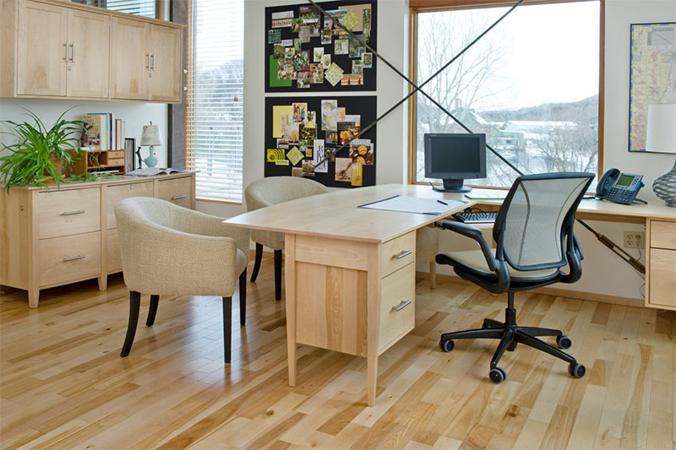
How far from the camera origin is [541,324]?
3.90m

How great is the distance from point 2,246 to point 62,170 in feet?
2.12

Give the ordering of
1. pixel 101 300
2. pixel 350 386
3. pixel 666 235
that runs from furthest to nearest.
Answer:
pixel 101 300 > pixel 666 235 > pixel 350 386

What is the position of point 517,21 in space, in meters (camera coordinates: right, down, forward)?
(1.31, -1.48, 4.60)

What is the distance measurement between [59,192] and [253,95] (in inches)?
77.8

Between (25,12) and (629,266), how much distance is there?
14.3 ft

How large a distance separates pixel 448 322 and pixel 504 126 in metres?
1.64

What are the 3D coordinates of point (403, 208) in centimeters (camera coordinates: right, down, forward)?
(36, -9, 345)

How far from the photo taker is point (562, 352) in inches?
123

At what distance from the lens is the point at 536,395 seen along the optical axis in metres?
2.87

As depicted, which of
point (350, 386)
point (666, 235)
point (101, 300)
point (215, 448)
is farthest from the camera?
point (101, 300)

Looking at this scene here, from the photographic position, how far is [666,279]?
3551 mm

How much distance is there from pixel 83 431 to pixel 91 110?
328 cm

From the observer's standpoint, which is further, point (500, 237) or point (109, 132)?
point (109, 132)

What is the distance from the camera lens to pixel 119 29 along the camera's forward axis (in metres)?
4.81

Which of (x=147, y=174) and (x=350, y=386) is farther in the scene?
(x=147, y=174)

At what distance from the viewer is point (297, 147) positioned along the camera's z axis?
5.39 m

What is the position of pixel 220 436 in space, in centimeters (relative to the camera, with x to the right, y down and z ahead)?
(-46, 82, 245)

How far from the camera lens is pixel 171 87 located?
5.37 meters

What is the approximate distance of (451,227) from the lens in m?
3.14

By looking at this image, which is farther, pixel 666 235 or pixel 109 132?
pixel 109 132

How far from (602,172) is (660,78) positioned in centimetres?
69

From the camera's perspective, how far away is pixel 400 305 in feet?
9.62
